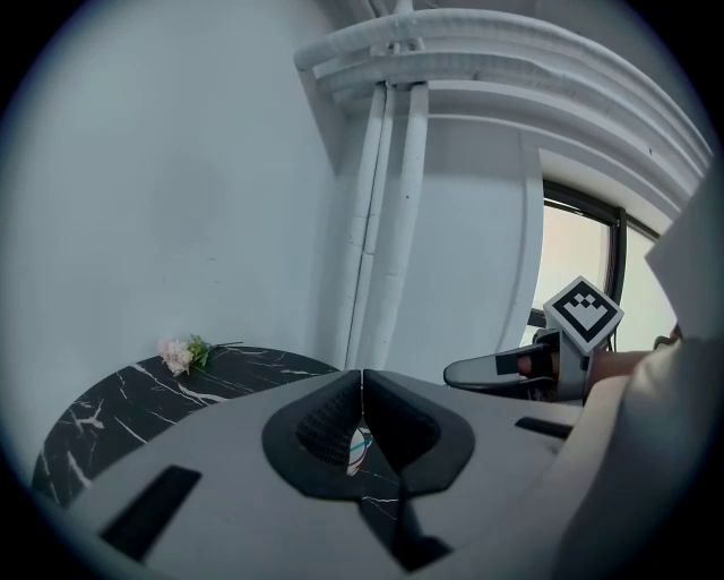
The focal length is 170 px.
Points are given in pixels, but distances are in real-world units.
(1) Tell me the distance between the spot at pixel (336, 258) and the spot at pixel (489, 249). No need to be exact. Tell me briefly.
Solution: Roughly 83 cm.
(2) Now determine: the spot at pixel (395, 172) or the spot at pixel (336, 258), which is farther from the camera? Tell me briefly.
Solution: It would be the spot at pixel (336, 258).
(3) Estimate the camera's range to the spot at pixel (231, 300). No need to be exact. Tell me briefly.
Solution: 57 cm or so.
